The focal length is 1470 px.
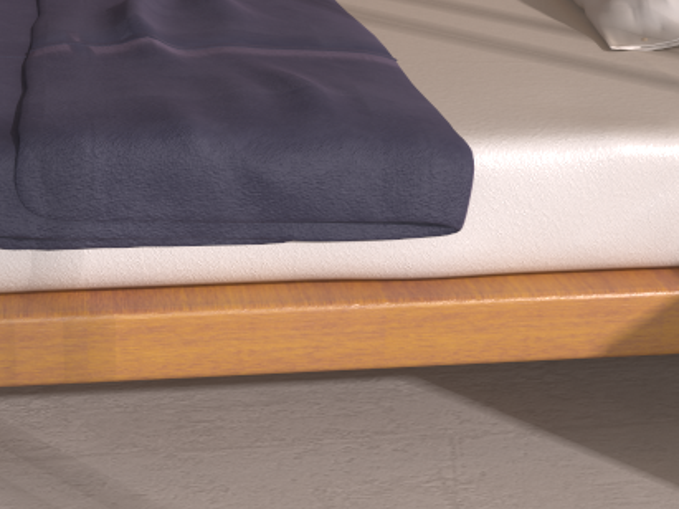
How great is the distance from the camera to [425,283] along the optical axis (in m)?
2.57

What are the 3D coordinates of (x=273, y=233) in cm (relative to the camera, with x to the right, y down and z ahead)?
(-11, -4, 245)

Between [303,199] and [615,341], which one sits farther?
[615,341]

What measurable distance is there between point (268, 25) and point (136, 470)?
1.05 metres

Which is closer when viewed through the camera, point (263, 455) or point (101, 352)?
point (101, 352)

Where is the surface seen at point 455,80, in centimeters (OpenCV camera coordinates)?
(23, -34, 284)

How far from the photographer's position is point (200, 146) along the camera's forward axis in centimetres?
237

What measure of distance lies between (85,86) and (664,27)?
132 centimetres

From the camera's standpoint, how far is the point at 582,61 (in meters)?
3.02

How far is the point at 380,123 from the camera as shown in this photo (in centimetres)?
250

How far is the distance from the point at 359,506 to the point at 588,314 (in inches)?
20.4

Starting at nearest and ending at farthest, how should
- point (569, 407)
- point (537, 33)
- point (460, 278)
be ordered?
point (460, 278)
point (569, 407)
point (537, 33)

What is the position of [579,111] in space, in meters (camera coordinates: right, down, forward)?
(0.44, -0.26, 2.67)

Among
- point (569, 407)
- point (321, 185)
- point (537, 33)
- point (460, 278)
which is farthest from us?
point (537, 33)

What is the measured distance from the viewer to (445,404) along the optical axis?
9.25ft

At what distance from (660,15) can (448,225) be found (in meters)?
1.01

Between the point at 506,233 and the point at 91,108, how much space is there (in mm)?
746

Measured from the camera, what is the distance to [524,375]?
116 inches

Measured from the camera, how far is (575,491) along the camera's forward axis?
2542 mm

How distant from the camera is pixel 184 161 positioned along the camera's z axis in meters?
2.37

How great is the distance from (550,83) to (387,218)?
0.59m

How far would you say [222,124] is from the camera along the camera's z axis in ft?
7.95
